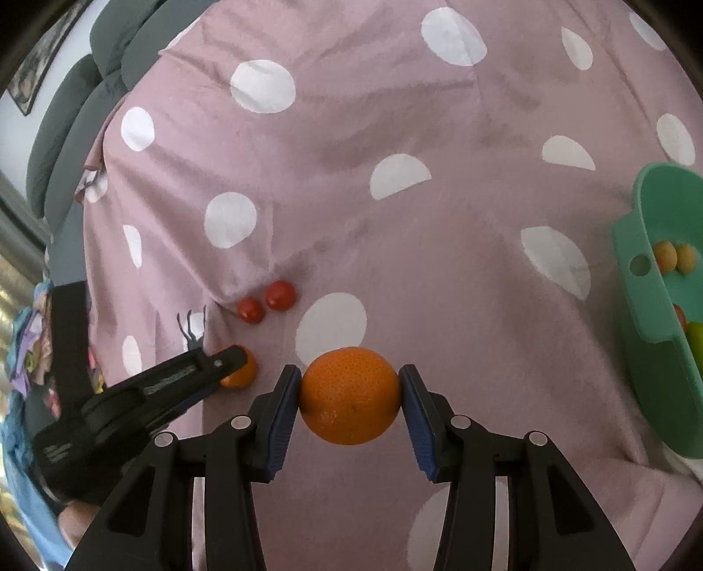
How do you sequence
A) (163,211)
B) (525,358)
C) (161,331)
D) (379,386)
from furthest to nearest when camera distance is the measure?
(161,331) > (163,211) > (525,358) > (379,386)

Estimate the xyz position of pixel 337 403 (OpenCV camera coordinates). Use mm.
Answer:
(-5, 37, 92)

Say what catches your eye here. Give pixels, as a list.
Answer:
- green basket (650, 316)

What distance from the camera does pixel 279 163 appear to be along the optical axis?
0.851 ft

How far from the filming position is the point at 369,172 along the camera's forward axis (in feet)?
0.886

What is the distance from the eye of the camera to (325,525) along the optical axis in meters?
0.135

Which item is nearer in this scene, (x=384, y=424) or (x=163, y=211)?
(x=384, y=424)

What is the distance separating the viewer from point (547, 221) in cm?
16.1

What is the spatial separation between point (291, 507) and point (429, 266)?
209mm

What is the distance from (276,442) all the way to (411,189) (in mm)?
224

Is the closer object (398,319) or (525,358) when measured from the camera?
(525,358)

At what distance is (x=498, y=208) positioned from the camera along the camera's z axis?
0.557 feet

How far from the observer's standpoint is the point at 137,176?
24.7 centimetres

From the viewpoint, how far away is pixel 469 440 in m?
0.065

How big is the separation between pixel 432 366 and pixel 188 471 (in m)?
0.149

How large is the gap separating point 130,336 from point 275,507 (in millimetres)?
362

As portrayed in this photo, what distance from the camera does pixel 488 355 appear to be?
0.150m

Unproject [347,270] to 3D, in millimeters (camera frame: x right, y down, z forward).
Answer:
(-3, -27, 242)
